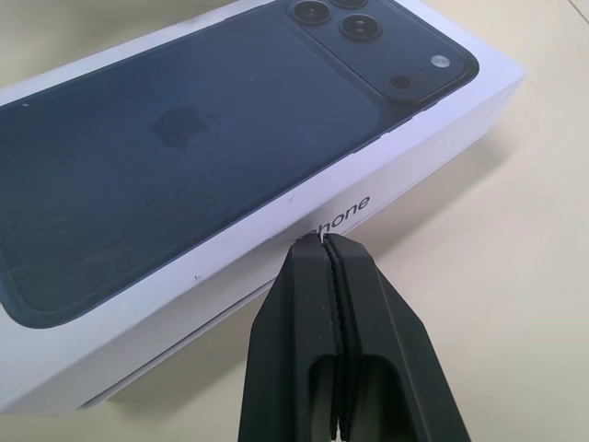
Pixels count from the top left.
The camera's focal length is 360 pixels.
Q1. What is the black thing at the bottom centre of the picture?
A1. It is the gripper, with its two jaws closed together.

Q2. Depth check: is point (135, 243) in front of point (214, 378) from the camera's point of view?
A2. Yes.

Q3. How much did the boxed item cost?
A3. Can't tell from the photo.

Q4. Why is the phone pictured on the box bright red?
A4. It isn't red; it's dark blue.

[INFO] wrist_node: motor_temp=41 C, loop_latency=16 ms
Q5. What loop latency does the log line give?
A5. 16 ms

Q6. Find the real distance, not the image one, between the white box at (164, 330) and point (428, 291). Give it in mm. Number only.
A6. 92

